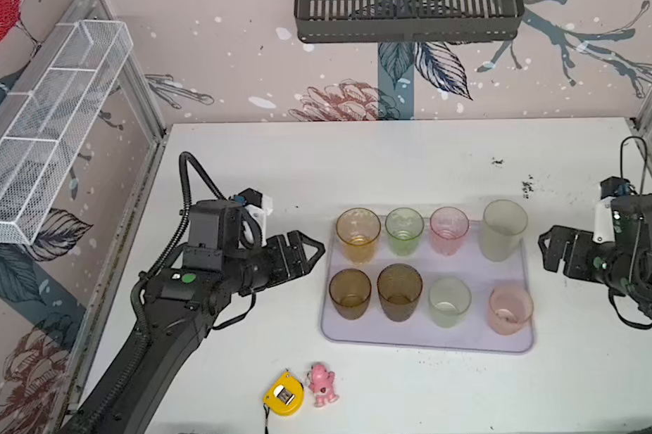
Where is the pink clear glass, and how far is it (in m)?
(449, 229), 1.021 m
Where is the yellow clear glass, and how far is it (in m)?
(357, 228), 0.953 m
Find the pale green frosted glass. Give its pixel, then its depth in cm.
(504, 221), 93.1 cm
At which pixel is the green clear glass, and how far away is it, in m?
(404, 226), 1.002 m
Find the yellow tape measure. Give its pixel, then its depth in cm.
(284, 394), 81.5 cm
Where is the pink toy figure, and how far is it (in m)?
(320, 379), 0.830 m
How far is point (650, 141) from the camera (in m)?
1.244
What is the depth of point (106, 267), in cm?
105.0
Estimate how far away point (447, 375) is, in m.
0.858
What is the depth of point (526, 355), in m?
0.871
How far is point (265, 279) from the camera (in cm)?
71.5
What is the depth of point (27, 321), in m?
0.829
